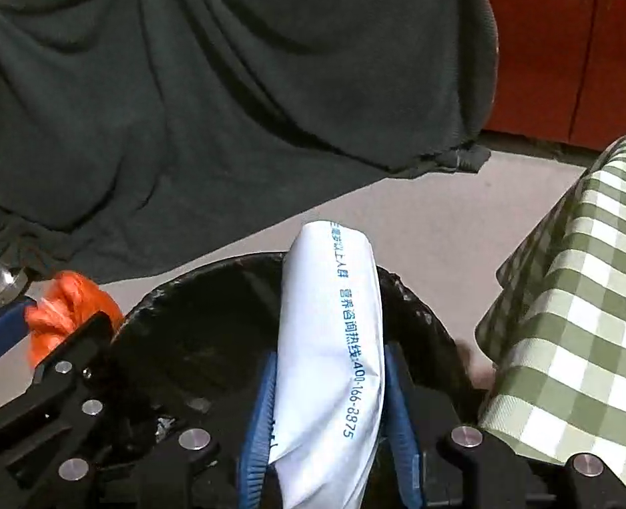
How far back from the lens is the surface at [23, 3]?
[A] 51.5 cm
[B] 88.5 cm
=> B
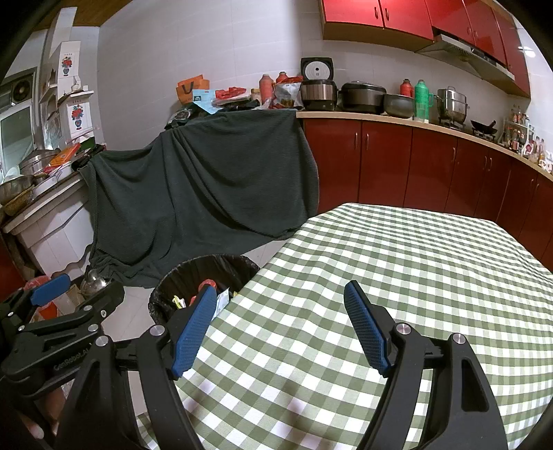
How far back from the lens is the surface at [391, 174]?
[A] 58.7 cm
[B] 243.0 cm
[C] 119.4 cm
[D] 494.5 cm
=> C
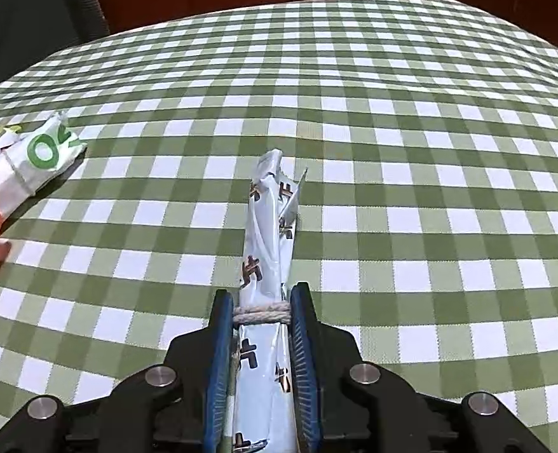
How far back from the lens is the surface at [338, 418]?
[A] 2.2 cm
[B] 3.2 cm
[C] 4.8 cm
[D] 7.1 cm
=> D
